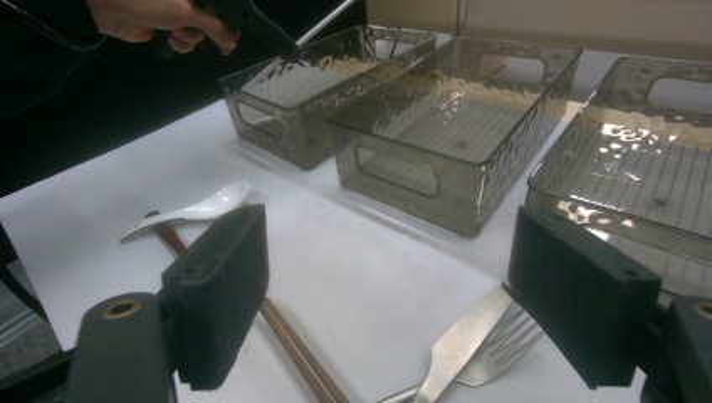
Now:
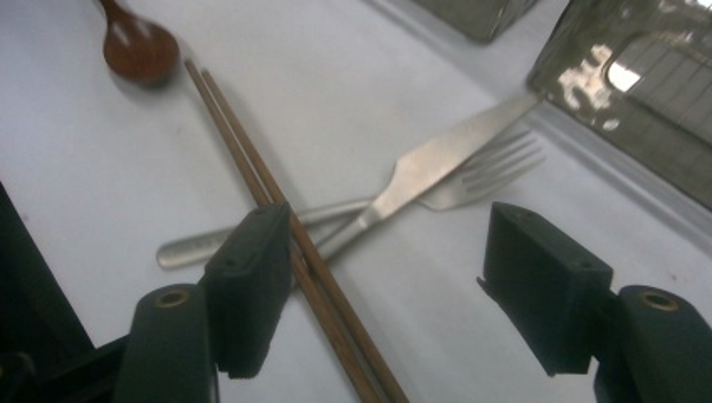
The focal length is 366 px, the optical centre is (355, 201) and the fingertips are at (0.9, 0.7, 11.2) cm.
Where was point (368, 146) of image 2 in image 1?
[404, 338]
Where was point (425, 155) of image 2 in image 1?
[452, 338]
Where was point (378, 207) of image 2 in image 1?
[425, 392]
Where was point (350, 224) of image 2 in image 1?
out of view
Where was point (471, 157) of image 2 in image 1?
[490, 333]
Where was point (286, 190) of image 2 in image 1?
[344, 389]
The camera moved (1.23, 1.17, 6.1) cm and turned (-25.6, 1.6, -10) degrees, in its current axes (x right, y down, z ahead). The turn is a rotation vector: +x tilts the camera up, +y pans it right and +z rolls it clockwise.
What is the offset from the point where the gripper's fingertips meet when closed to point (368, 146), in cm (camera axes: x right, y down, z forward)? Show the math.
Same point in image 1: (404, 338)
Lens distortion: small
Without the rotation = (404, 338) rotated by (25.6, -1.6, 10) degrees = (382, 174)
Disparity in y = 174 - 146 = 28 px
Pixels from centre = 174 - 201 = -27 px
Depth = (focal length * move down - pixels from centre * move ahead) / disparity = (366 * 1.17 - (-27) * 6.1) / 28 = (428.22 - (-164.7)) / 28 = 592.92 / 28 = 21.2 cm
Right of the camera = (x - centre x) * depth / focal length = (368 - 355) * 21.2 / 366 = 0.8 cm
Down from the camera = (y - centre y) * depth / focal length = (146 - 201) * 21.2 / 366 = -3.2 cm
Offset = (right, down, depth) - fingertips = (0.8, -3.2, 21.2) - (0.9, 0.7, 11.2) = (-0.1, -3.9, 10.0) cm
Between the fingers? no
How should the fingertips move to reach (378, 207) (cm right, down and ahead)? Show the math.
Same point in image 1: (425, 392)
Lens distortion: small, but the point shifts too little to triangulate reliably
Estimated depth ≈ 18.1 cm
Right of the camera = (x - centre x) * depth / focal length = (378 - 355) * 18.1 / 366 = 1.1 cm
Down from the camera = (y - centre y) * depth / focal length = (207 - 201) * 18.1 / 366 = 0.3 cm
Offset = (right, down, depth) - fingertips = (1.1, 0.3, 18.1) - (0.9, 0.7, 11.2) = (0.2, -0.4, 6.9) cm
Between the fingers? no
